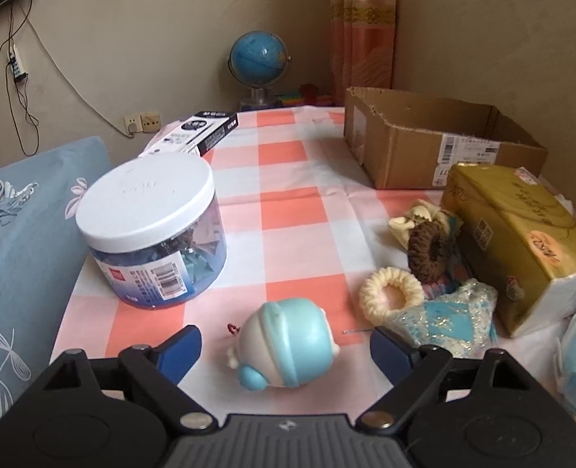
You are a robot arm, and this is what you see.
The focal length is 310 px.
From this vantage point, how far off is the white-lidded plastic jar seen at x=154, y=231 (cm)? Approx. 15.7 cm
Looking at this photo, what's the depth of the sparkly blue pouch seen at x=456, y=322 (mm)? Approx. 145 mm
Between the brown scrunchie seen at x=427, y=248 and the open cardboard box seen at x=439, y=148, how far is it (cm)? Approx. 12.4 cm
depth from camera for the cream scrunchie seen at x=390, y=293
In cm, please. Approx. 19.7 cm
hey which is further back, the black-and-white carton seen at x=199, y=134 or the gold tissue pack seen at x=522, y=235 The black-and-white carton
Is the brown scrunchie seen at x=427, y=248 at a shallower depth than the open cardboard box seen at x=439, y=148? Yes
